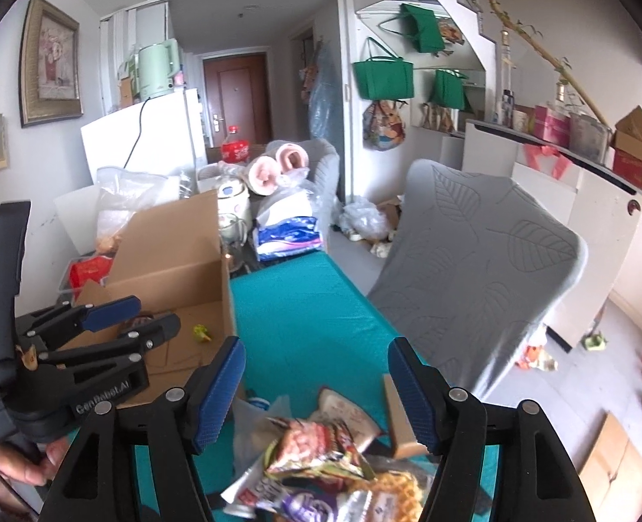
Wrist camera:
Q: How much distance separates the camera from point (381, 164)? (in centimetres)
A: 205.4 cm
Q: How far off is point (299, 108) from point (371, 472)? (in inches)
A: 126.9 in
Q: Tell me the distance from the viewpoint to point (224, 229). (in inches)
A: 20.8 in
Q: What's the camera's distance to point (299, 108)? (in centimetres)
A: 273.1 cm
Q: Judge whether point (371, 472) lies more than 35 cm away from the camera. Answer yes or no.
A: No
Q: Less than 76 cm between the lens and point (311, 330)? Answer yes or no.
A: Yes
